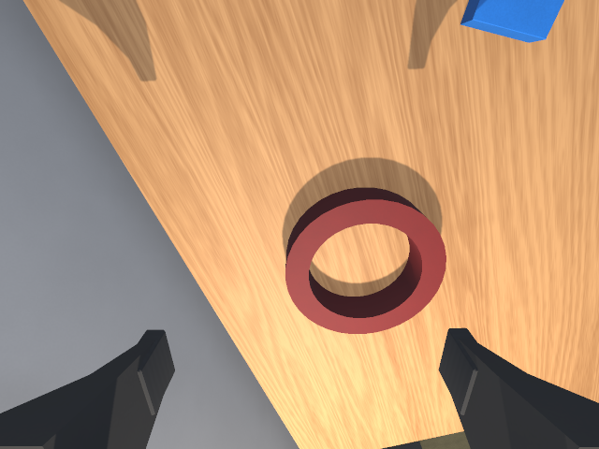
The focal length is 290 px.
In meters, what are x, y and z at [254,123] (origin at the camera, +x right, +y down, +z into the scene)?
(-0.027, -0.061, 0.175)

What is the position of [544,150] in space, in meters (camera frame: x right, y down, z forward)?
(0.156, -0.047, 0.184)

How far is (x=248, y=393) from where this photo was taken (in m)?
0.247

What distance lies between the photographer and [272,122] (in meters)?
0.175

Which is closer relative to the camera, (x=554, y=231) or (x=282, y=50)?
(x=282, y=50)

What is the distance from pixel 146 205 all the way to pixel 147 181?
16mm

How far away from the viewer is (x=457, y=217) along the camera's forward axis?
0.203m

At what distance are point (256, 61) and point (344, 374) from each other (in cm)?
26.5

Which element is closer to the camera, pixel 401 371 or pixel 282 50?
pixel 282 50

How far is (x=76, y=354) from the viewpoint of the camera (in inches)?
4.64

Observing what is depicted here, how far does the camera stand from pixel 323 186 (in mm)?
192

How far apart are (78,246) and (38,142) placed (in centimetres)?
5.0

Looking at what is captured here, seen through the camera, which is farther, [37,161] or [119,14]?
[119,14]

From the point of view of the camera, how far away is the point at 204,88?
0.166 meters

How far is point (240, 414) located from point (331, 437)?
146 millimetres

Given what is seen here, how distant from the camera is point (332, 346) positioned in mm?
255

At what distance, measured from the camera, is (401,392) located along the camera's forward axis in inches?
11.12
